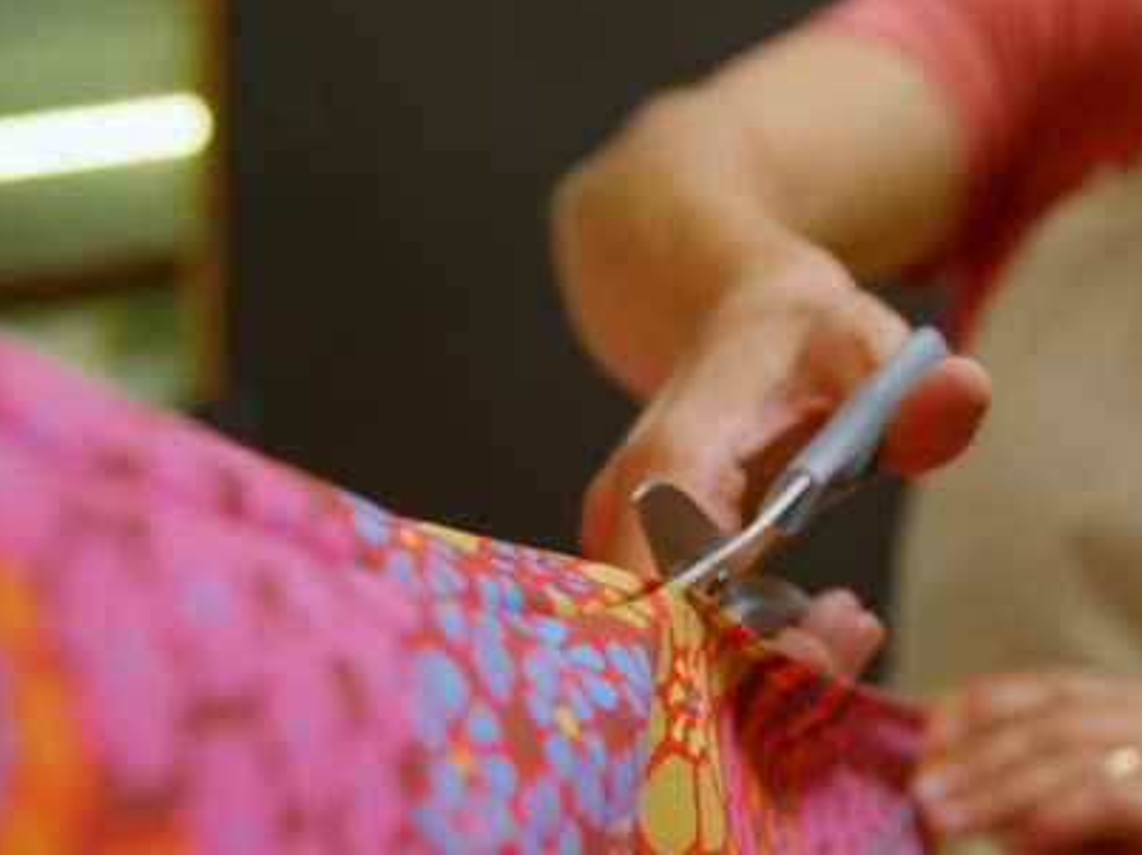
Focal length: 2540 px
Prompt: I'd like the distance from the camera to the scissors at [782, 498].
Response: roughly 0.844 m

